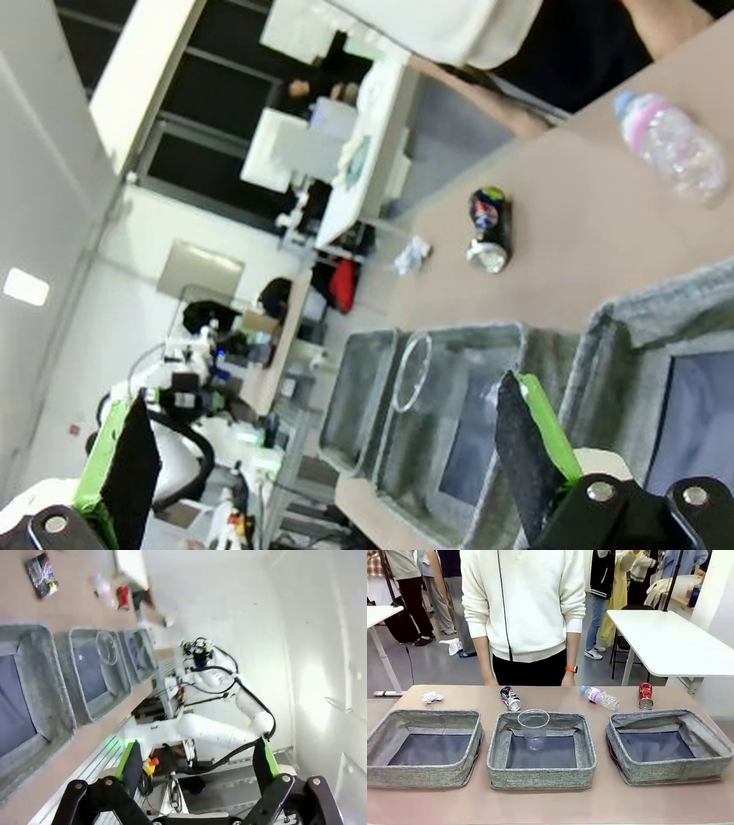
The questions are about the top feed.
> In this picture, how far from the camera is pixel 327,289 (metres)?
about 5.531 m
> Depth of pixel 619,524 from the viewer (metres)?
about 0.095 m
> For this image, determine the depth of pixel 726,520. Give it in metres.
about 0.087 m
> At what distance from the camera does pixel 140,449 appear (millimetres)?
about 132 mm
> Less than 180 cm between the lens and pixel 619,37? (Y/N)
Y
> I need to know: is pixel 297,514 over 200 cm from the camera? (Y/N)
Y
